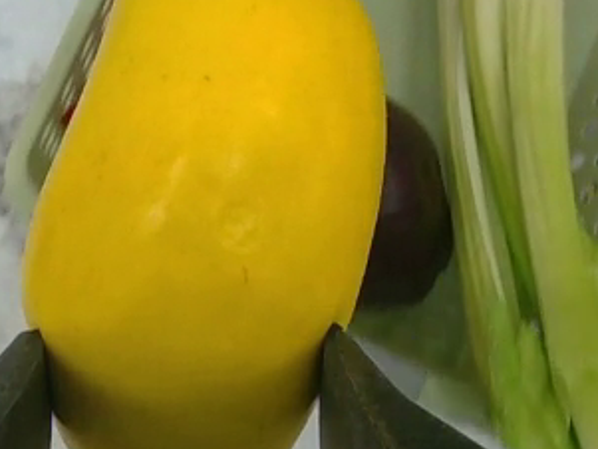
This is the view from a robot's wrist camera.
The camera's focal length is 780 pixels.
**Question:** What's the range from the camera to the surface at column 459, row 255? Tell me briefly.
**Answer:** Looking through the camera, the surface at column 459, row 255 is about 0.28 m away.

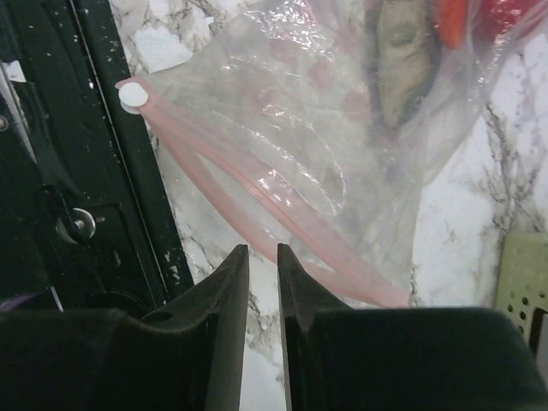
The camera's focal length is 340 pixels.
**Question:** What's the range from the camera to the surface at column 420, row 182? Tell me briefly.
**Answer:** Looking through the camera, the surface at column 420, row 182 is about 0.32 m away.

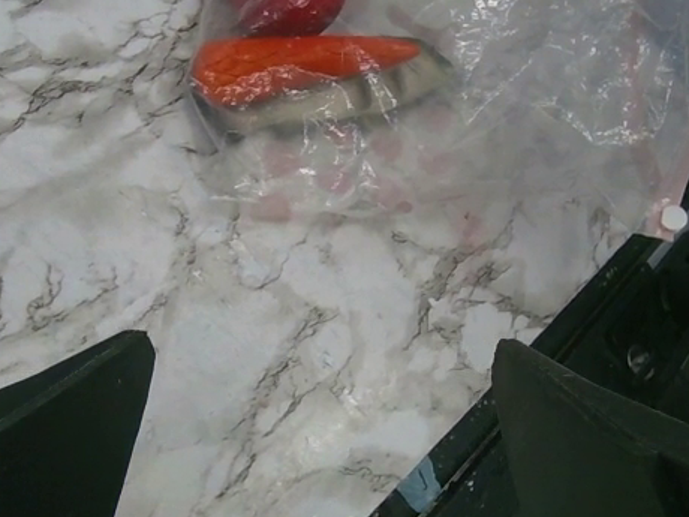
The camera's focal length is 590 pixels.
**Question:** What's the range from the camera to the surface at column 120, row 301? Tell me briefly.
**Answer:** Looking through the camera, the surface at column 120, row 301 is about 0.31 m away.

